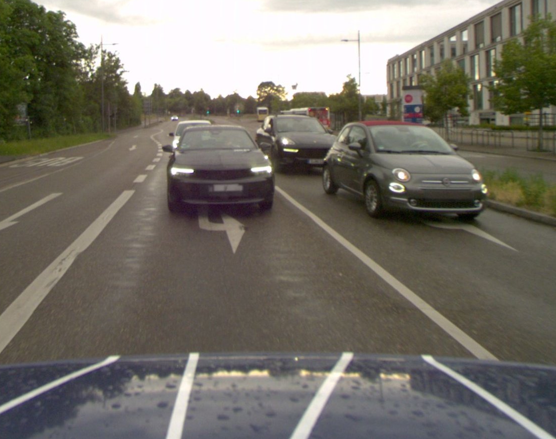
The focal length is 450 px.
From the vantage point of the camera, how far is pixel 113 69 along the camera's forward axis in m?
57.0

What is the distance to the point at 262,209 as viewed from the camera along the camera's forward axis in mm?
7882

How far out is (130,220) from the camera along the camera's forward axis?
7564 mm

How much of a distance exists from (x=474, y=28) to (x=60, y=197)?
214ft

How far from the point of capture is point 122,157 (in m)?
20.2

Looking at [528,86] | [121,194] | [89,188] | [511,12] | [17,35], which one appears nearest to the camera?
[121,194]

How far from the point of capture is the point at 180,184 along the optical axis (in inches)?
289

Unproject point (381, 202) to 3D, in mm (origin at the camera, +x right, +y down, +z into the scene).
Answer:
(1425, -295, 7115)

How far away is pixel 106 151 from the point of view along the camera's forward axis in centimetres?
2432

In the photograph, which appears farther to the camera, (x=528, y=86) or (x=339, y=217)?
(x=528, y=86)

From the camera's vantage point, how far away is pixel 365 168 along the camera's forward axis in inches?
303

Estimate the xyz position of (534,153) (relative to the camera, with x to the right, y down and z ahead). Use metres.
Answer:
(11.59, -3.31, 23.58)

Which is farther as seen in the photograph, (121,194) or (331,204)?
(121,194)

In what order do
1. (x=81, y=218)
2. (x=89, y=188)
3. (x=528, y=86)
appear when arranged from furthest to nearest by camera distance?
(x=528, y=86) → (x=89, y=188) → (x=81, y=218)

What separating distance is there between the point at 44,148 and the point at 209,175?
19360 mm

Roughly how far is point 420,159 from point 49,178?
443 inches

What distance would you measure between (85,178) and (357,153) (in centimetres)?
883

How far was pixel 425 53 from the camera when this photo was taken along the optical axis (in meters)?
80.0

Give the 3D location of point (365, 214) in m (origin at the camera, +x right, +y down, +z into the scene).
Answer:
(1.27, -0.13, 7.63)

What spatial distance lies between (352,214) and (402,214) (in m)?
1.51

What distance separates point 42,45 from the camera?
34642mm

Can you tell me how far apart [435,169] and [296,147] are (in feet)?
19.5

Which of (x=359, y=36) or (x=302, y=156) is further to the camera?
(x=359, y=36)
